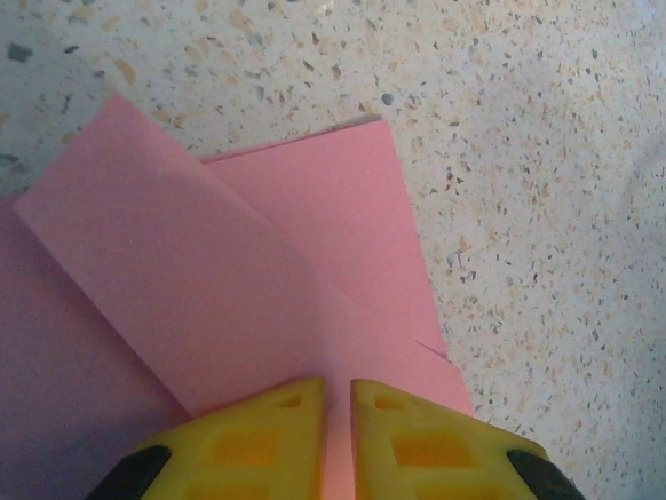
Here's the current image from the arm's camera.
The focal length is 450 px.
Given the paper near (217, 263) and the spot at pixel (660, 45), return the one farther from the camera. In this photo, of the paper near (217, 263) and the spot at pixel (660, 45), the more distant one is the spot at pixel (660, 45).
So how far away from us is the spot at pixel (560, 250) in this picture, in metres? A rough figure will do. The spot at pixel (560, 250) appears at a camera distance of 0.15 metres.
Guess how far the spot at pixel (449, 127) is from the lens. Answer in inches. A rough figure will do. Relative to the camera, the spot at pixel (449, 127) sits at a depth of 5 inches.
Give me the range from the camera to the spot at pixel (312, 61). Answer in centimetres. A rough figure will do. The range from the camera to the spot at pixel (312, 61) is 10 centimetres.
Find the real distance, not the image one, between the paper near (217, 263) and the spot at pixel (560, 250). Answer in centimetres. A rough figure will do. Measured in 3D, the distance from the paper near (217, 263) to the spot at pixel (560, 250) is 12 centimetres.
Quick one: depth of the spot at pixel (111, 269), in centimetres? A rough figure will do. The distance between the lens and the spot at pixel (111, 269) is 7 centimetres.
